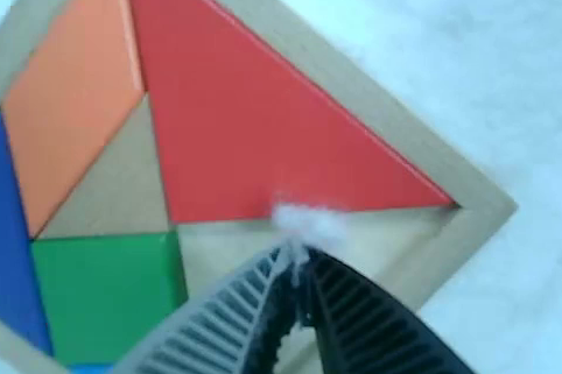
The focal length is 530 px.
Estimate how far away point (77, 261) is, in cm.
14.0
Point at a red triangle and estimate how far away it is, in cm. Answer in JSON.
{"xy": [258, 117], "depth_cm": 12.6}
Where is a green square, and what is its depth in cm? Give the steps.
Pixel: (105, 287)
Opposite edges: (42, 304), (186, 295)
Apparent span = sqrt((186 - 42)**2 + (304 - 295)**2) = 144 px
Real span ~ 4.0 cm
Distance from the camera = focal length * real span / apparent span = 530 * 4.0 / 144 = 14.7 cm
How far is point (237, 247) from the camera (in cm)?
13.9
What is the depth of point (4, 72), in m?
0.13
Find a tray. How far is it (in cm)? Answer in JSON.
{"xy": [483, 200], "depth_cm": 12.6}
